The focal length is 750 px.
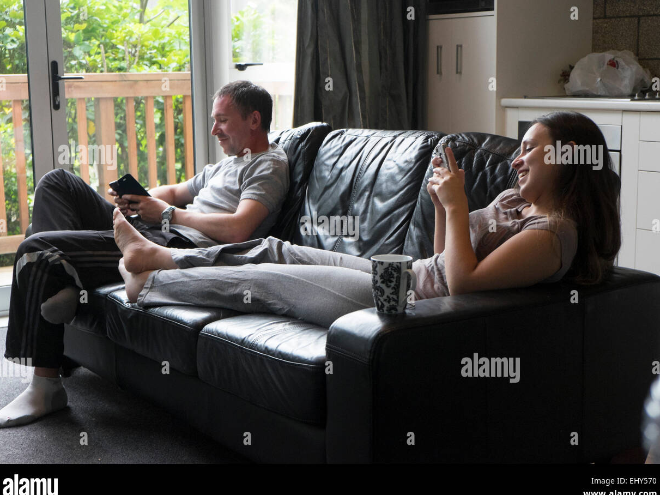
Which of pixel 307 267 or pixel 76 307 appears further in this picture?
pixel 76 307

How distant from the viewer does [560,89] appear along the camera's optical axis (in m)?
4.00

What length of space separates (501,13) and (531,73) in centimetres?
36

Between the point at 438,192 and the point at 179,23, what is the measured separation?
104 inches

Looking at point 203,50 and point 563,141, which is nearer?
point 563,141

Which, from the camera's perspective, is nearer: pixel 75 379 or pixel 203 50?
pixel 75 379

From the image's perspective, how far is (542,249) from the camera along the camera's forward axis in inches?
62.7

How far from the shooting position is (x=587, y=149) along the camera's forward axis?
1648 millimetres

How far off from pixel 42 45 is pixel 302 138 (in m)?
1.51

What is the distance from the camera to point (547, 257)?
63.2 inches

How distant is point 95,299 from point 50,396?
0.33m

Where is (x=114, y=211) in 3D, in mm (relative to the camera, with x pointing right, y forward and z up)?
(-676, 2356, 112)

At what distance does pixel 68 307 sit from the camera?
2317mm

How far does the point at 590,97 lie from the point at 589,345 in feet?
7.68

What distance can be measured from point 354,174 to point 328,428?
1.12 m

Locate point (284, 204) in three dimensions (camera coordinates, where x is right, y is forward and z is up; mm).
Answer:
(-163, 2700, 156)

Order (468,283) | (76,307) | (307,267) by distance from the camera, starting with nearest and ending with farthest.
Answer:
(468,283)
(307,267)
(76,307)

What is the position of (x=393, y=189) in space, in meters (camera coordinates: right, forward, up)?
(0.20, 2.32, 0.18)

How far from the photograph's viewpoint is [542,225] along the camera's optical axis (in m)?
1.61

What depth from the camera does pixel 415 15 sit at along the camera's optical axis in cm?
405

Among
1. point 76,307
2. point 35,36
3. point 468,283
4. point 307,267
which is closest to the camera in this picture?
point 468,283

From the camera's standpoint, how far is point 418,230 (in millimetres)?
2172

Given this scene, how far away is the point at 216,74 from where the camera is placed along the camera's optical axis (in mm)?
4025
